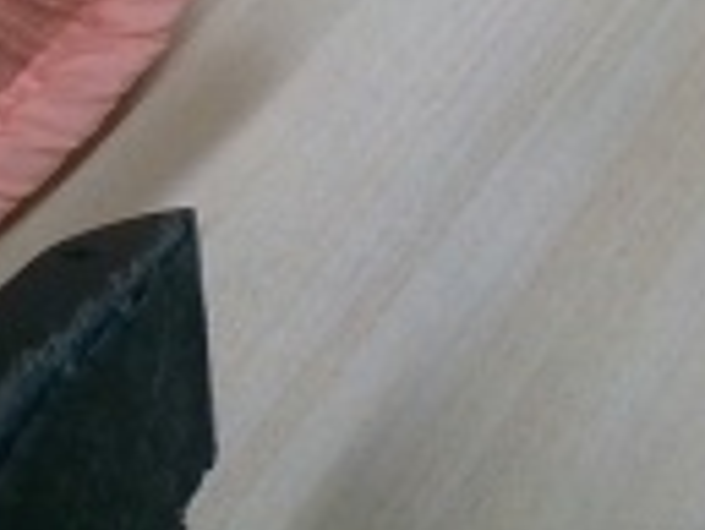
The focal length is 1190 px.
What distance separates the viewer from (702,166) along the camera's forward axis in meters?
0.134

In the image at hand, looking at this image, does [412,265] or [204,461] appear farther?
[412,265]

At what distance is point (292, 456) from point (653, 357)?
0.129 ft

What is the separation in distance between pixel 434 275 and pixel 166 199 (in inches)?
1.26

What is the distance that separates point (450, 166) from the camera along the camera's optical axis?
0.138m

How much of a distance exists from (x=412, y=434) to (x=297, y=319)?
1.8 centimetres

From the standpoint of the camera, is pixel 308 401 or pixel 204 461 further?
pixel 308 401

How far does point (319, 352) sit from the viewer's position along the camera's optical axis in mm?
131

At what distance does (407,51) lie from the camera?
144mm

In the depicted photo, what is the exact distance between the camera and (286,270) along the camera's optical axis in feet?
0.443

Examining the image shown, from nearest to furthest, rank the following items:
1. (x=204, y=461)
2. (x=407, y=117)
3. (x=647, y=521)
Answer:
(x=204, y=461) < (x=647, y=521) < (x=407, y=117)

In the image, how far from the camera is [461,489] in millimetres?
123

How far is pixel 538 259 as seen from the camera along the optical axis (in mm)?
132

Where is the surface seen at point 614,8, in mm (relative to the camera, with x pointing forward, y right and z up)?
(143, 33, 32)

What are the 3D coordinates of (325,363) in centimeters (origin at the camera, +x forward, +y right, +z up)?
(13.0, -0.2, -1.0)

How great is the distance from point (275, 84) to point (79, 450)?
0.076 m

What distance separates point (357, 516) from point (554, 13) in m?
0.065

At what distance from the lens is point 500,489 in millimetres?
123

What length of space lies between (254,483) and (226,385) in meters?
0.011

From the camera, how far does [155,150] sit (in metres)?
0.143

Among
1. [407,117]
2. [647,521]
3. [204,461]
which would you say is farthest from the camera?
[407,117]

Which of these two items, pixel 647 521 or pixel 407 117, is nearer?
pixel 647 521

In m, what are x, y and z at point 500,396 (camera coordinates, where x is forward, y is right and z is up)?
(0.127, 0.016, -0.014)
